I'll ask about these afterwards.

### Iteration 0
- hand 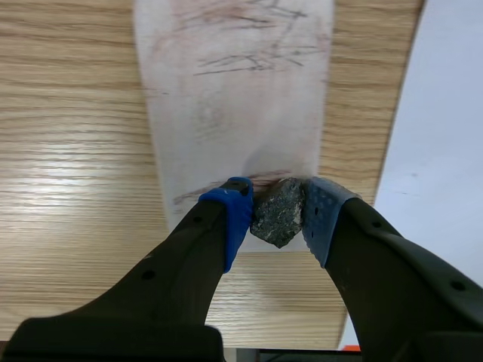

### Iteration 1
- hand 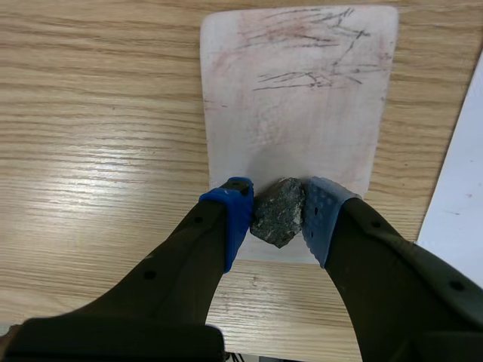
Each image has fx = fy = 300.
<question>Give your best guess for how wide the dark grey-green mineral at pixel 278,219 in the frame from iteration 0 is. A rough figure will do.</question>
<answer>Approximately 2 cm</answer>
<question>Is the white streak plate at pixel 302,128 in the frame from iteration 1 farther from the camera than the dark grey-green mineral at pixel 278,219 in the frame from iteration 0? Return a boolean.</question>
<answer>False</answer>
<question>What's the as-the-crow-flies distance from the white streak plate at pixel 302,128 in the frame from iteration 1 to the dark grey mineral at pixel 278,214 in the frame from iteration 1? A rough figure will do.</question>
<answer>Approximately 4 cm</answer>
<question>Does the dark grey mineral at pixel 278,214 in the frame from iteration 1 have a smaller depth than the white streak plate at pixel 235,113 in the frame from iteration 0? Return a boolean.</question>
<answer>False</answer>
